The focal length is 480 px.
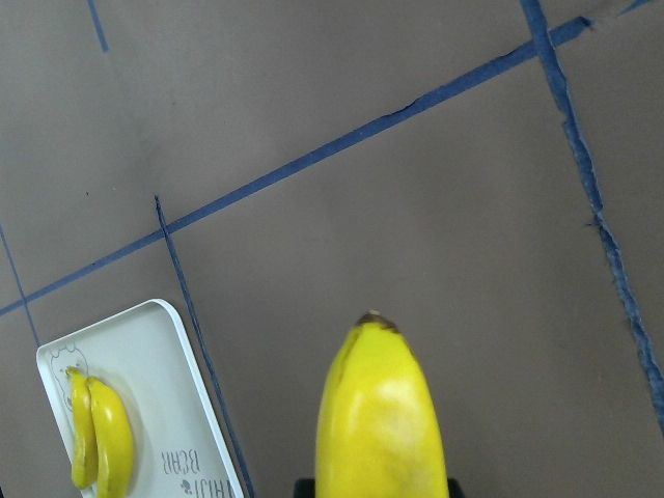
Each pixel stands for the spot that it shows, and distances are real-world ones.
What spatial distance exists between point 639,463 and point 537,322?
103 millimetres

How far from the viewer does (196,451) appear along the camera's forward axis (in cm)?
55.9

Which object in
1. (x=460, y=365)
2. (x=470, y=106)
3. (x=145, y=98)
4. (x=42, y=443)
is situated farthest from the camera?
(x=42, y=443)

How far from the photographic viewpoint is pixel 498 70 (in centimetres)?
30.0

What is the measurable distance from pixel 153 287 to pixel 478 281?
14.95 inches

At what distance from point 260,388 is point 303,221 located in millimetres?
184

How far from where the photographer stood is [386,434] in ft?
0.417

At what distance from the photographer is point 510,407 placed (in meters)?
0.335

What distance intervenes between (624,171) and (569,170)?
0.029 metres

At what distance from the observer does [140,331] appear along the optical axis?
1.903 ft

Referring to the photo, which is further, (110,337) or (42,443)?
(42,443)

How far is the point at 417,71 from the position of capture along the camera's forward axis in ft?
1.081

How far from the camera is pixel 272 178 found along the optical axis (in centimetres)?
42.1

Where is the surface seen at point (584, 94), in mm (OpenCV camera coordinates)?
(145, -88, 276)

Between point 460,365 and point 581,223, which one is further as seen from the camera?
point 460,365

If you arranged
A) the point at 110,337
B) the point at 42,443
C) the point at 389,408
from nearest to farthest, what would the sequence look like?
1. the point at 389,408
2. the point at 110,337
3. the point at 42,443

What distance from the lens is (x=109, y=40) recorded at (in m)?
0.515

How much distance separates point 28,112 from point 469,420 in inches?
26.05

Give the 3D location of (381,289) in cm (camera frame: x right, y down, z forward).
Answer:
(3.8, 3.4, 37.8)

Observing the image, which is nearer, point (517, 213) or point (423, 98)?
point (517, 213)

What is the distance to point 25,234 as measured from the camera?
71.2 cm

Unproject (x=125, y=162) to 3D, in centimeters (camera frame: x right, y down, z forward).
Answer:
(-23.4, -9.6, 53.9)

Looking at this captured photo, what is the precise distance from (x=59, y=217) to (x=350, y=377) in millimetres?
635
